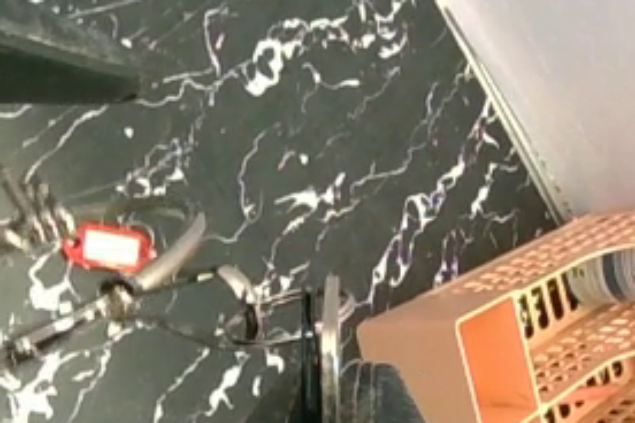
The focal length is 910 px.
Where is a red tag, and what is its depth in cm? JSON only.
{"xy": [97, 249], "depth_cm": 47.0}
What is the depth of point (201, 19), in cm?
53.4
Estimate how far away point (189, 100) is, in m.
0.52
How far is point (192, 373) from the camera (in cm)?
51.2
